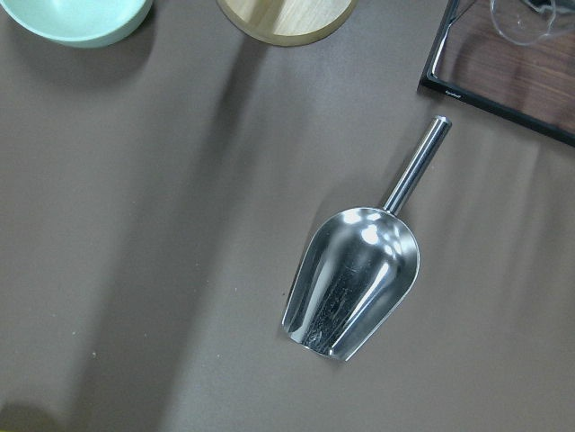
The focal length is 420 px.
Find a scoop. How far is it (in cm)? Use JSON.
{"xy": [355, 280], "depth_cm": 37.7}
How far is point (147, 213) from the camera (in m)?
0.390
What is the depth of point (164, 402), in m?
0.385
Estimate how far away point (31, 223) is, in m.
0.382
